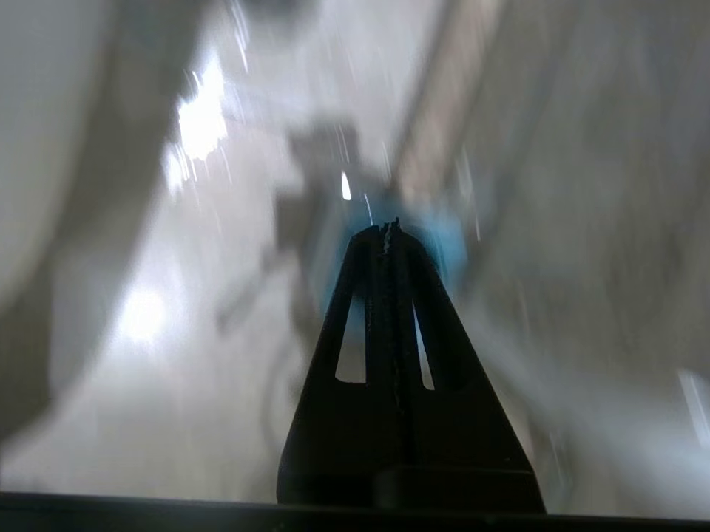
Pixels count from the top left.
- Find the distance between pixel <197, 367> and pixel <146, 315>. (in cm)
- Roughly 8 cm.
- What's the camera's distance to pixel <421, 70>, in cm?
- Close to 51 cm.
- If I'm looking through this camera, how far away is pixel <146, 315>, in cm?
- I'd say 51 cm.
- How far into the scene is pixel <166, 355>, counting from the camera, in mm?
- The depth is 522 mm.
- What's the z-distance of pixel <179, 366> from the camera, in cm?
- 53 cm from the camera.
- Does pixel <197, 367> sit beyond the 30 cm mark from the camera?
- yes
